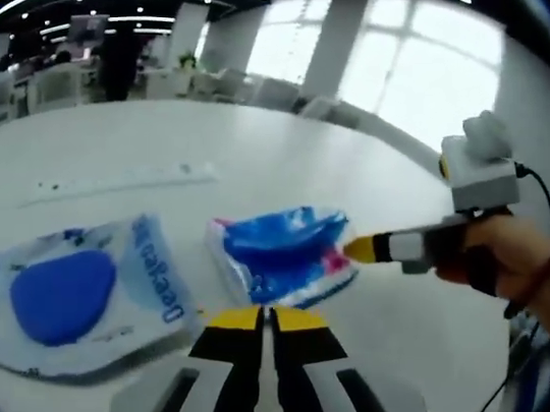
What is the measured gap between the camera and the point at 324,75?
2.423m

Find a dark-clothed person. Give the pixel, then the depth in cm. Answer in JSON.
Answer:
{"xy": [117, 62], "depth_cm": 137.4}

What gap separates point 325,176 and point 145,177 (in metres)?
0.324

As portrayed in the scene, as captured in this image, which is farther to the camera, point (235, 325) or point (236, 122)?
point (236, 122)

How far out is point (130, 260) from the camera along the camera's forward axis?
126mm

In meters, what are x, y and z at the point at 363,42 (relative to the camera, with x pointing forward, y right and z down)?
(1.883, 1.080, -1.974)

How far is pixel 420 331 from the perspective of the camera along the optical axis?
0.165 meters

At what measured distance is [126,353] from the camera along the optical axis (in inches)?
3.02

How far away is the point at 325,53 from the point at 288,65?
30.04 inches

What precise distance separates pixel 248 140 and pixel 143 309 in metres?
0.423

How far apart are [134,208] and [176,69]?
9.742ft

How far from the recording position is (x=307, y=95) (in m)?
2.236

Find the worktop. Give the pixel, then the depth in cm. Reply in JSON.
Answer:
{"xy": [266, 150], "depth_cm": 45.3}

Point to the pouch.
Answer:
[73, 296]

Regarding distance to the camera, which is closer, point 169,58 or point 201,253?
point 201,253

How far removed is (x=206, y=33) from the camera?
160.12 inches

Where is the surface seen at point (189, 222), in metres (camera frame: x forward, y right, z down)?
(0.209, -0.087, 0.016)

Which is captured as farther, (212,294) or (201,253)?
(201,253)

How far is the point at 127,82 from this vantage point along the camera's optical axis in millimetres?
1618

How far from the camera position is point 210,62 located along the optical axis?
15.213ft
